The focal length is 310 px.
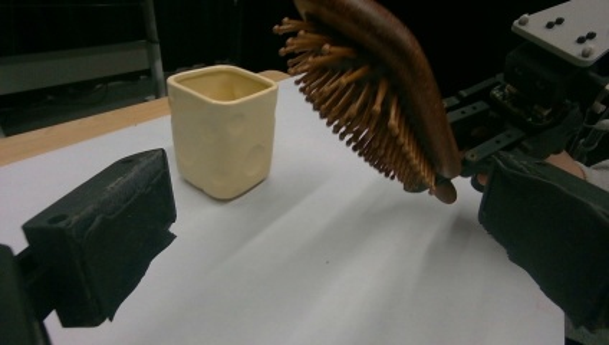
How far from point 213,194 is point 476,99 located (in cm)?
25.1

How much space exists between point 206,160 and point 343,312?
0.178m

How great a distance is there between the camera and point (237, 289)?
0.241 m

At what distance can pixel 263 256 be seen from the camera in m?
0.271

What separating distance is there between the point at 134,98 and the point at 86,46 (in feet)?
1.458

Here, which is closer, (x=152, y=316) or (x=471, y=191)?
(x=152, y=316)

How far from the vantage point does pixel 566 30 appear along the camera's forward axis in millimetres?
197

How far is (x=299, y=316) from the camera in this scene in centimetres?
22.9

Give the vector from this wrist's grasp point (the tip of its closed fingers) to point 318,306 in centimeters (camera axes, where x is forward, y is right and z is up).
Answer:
(13.0, 0.6, -10.7)

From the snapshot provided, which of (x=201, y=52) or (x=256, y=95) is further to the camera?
(x=201, y=52)

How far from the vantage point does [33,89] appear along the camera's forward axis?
1366 millimetres

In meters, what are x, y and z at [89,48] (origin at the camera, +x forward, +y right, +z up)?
(1.453, -1.010, 0.586)

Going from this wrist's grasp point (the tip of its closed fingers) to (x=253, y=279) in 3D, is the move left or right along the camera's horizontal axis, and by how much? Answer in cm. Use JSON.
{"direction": "left", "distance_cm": 4.6}

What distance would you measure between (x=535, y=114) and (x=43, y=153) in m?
0.499

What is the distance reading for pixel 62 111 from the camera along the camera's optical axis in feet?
5.459

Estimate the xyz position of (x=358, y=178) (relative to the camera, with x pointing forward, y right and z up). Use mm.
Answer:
(386, 66, -8)

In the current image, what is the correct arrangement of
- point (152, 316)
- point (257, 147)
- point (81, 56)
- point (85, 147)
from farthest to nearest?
point (81, 56), point (85, 147), point (257, 147), point (152, 316)

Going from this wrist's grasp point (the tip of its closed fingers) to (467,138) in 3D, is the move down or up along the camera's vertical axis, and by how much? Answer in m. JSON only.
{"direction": "up", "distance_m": 0.023}

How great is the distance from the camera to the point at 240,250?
27.2 centimetres

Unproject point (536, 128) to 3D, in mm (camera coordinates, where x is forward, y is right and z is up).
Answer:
(217, 162, 31)

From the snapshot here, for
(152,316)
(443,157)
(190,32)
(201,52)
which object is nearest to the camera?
(443,157)

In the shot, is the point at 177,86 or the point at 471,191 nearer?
the point at 177,86

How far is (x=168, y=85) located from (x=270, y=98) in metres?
0.090

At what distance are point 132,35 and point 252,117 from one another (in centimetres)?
173.3

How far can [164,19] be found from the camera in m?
1.698

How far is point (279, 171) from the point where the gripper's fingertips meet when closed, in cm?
27.1

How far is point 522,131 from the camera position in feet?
0.732
